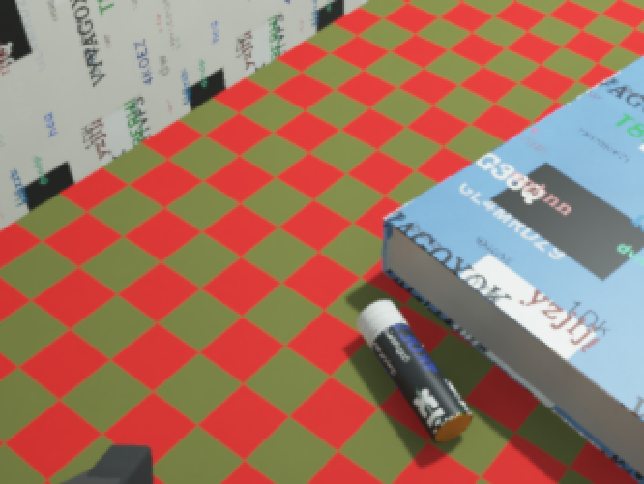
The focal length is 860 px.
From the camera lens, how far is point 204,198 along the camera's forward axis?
33.9cm

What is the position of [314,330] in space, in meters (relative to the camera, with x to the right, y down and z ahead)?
(-0.002, 0.030, 0.293)

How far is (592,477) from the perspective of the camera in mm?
250

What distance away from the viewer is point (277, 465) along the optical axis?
0.845 feet

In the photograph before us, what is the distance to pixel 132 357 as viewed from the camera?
287 mm

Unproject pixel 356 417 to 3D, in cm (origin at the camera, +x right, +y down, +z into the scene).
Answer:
(1.1, 5.5, 26.8)

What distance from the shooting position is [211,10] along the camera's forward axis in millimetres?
882

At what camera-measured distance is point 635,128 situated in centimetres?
32.2

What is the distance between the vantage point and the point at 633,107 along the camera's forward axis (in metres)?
0.331

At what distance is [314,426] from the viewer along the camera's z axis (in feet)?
0.874

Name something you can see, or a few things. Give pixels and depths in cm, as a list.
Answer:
- battery (414,372): 26.2 cm
